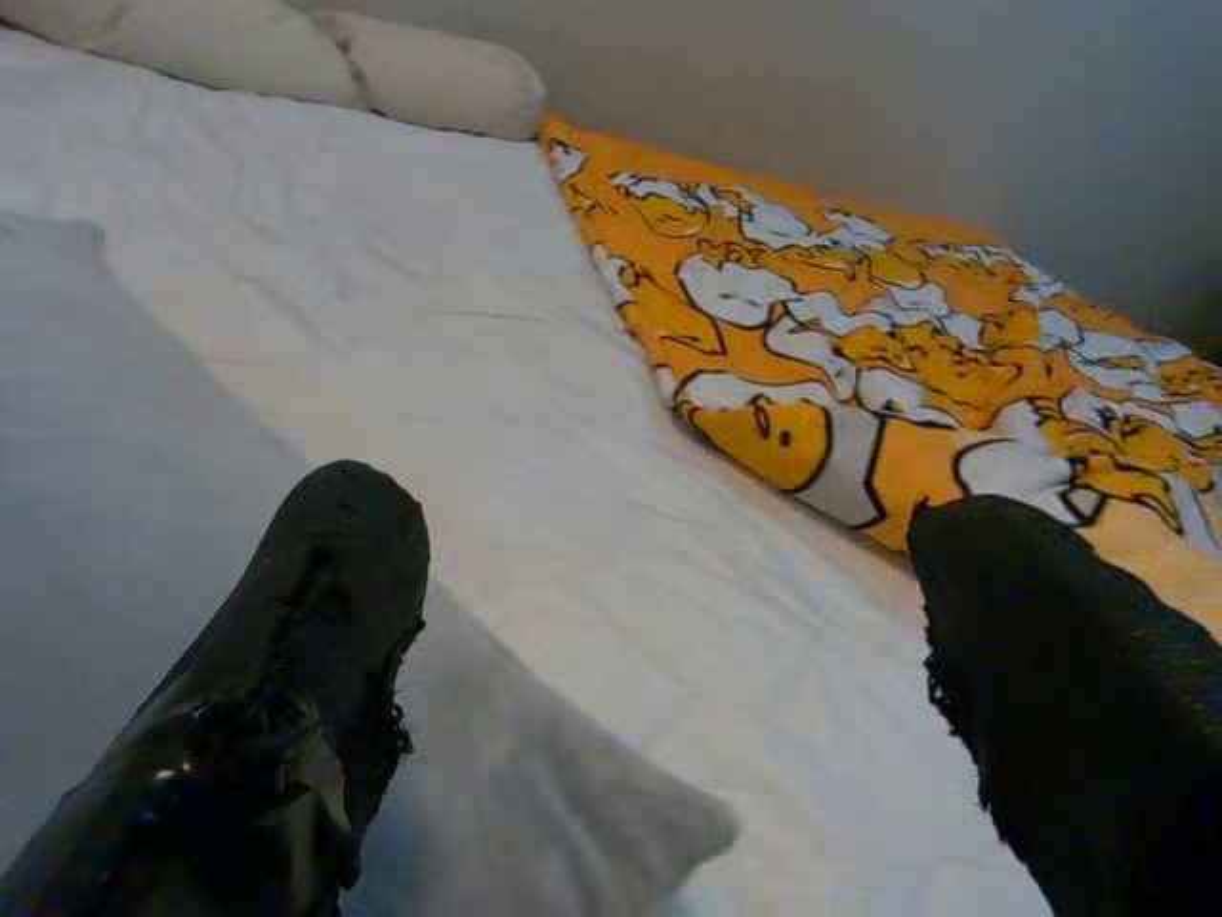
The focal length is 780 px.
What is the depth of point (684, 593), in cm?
43.0
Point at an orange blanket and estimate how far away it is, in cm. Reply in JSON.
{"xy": [884, 362], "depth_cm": 72.6}
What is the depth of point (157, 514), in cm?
19.3
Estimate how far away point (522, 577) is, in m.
0.408
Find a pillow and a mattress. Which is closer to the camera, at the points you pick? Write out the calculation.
Pillow: pixel (426, 77), depth ~ 102.6 cm
Mattress: pixel (384, 285), depth ~ 63.9 cm
Compare the depths: 63.9 < 102.6
Closer: mattress
